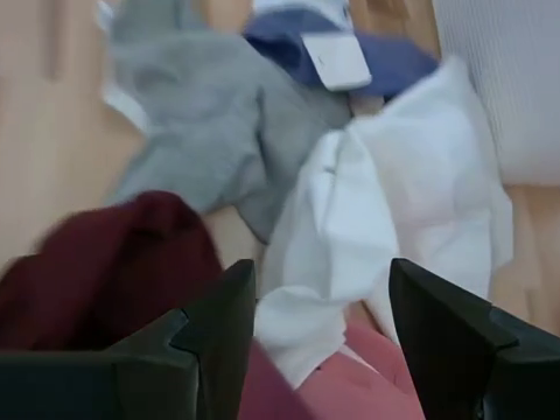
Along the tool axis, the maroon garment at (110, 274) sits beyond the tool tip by 2 inches.
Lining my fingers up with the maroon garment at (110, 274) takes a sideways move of 3 inches to the left.
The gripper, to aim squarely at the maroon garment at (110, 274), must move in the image down.
